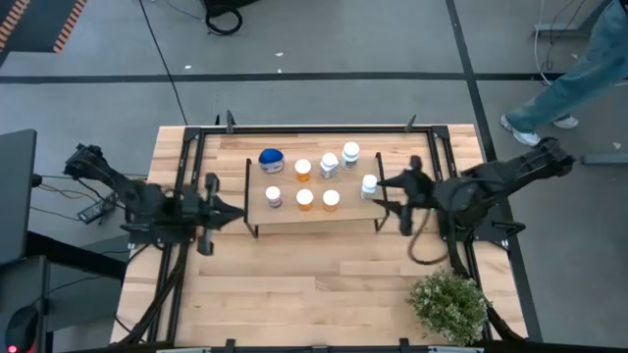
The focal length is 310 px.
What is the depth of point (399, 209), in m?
0.690
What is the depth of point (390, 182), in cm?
73.8
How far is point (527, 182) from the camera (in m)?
0.782
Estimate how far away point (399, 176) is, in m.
0.716
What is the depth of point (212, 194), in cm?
71.3
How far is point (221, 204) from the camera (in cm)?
68.9
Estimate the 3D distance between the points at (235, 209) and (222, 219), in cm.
3.4
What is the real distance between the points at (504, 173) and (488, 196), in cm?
5.9
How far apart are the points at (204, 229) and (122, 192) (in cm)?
21.1
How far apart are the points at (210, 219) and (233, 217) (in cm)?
4.7
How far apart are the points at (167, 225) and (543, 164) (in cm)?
81.0
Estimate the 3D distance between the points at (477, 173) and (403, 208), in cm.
16.4
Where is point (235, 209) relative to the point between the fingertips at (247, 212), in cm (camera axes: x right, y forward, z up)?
-2.7, -0.7, 0.7
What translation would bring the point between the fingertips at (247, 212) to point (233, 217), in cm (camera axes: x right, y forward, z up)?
-3.0, -1.2, -0.9
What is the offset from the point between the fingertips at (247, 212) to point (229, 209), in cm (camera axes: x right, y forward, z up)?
-4.0, -0.8, 0.7
